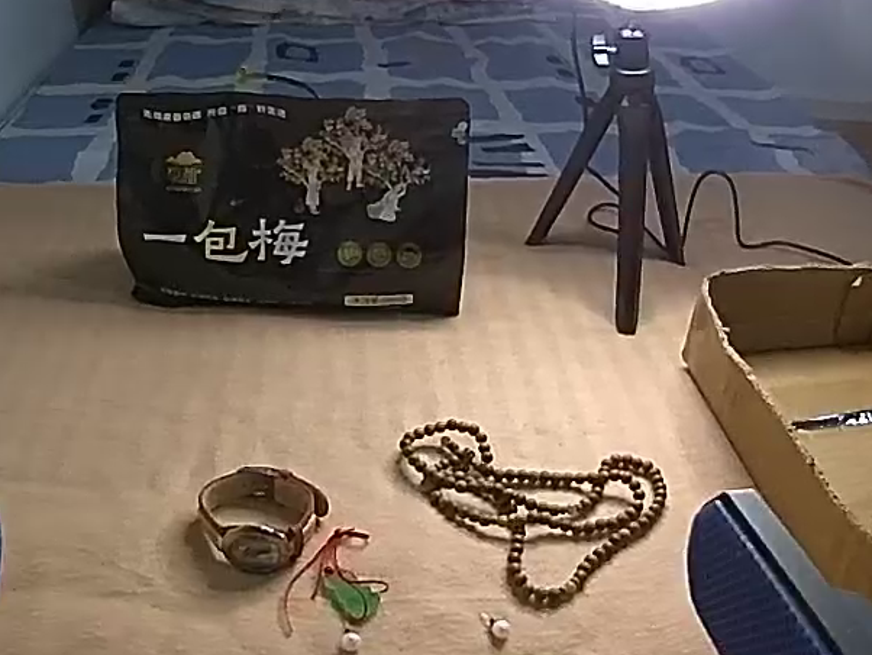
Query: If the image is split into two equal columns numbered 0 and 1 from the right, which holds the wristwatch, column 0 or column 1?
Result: column 1
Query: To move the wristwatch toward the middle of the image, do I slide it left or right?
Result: right
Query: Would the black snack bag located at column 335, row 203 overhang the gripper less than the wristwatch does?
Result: no
